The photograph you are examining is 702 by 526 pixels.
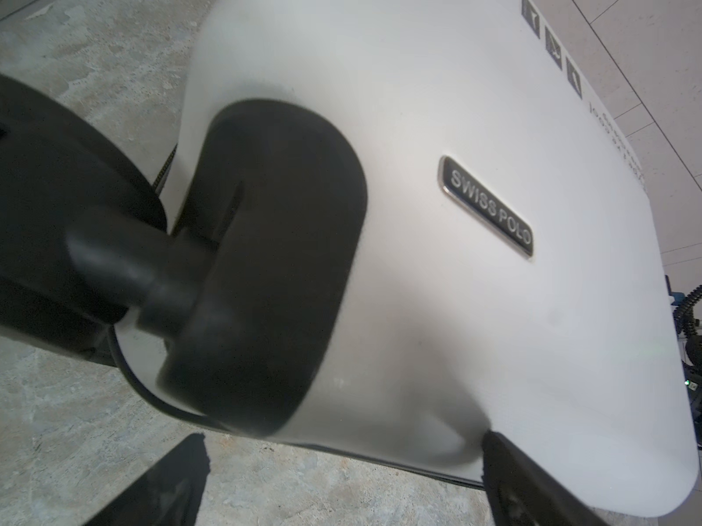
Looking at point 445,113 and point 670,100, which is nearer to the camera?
point 445,113

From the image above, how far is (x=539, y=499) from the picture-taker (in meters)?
0.066

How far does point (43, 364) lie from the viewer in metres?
0.196

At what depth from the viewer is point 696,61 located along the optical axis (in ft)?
1.323

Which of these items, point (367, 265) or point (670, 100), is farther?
point (670, 100)

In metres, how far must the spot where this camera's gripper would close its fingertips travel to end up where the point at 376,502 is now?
0.262

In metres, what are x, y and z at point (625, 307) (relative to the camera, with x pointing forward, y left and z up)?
(0.176, -0.162, -0.025)

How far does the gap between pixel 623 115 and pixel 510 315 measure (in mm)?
556

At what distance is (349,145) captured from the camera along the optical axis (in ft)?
0.284

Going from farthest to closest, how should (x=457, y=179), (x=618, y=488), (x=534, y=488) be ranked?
(x=618, y=488), (x=457, y=179), (x=534, y=488)

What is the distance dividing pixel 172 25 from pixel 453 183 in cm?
37.1

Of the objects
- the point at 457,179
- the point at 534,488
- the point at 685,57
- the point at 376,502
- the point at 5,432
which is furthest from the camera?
the point at 685,57

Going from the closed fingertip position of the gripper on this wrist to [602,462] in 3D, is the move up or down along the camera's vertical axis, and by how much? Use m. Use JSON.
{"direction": "down", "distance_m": 0.032}

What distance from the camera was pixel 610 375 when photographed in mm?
148

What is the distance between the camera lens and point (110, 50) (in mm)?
279

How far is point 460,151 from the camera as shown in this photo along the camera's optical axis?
11.3 cm

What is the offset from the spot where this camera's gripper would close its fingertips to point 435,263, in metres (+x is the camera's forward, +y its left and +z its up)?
(0.003, -0.029, 0.055)

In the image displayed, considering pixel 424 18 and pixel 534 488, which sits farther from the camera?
pixel 424 18

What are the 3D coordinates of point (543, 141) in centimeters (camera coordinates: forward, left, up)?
(16.0, -10.1, 5.9)

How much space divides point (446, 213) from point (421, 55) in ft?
0.188

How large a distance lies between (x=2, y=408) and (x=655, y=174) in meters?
0.842

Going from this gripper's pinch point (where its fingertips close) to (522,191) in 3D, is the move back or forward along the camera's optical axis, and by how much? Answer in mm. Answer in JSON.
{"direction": "forward", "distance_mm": 43}

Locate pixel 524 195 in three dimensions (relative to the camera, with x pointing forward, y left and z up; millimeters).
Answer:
(134, -77, 27)

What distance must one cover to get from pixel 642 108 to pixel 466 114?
0.531 metres

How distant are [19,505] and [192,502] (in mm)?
206

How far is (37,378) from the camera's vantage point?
7.60 inches

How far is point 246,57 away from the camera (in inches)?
3.23
